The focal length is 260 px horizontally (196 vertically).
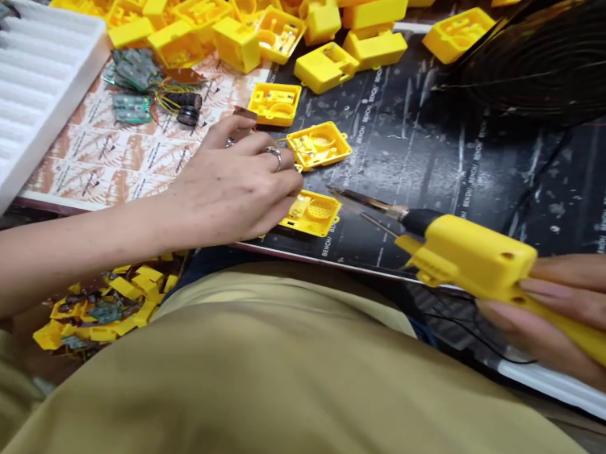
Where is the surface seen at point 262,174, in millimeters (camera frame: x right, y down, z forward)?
(-25, -41, 148)

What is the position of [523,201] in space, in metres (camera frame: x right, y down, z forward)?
(0.180, -0.032, 0.273)

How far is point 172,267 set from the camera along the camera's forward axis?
1.521 ft

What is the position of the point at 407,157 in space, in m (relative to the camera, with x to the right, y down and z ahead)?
(0.092, -0.086, 0.261)

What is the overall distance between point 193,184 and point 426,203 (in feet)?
0.678

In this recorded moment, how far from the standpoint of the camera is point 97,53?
0.201m

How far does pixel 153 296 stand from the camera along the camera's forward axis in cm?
41.3

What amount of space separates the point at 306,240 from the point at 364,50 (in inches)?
9.53

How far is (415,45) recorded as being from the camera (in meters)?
0.269

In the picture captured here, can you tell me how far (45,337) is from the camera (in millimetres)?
401

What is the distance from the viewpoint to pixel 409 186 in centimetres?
26.0

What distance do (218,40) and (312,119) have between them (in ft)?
0.450

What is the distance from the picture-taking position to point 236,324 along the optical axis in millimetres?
191

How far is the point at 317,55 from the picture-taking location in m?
0.232

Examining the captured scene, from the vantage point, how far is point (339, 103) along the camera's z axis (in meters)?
0.254

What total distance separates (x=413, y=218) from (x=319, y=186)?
11.3 centimetres

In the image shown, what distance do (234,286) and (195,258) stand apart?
0.170 metres

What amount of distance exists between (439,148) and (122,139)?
1.021ft
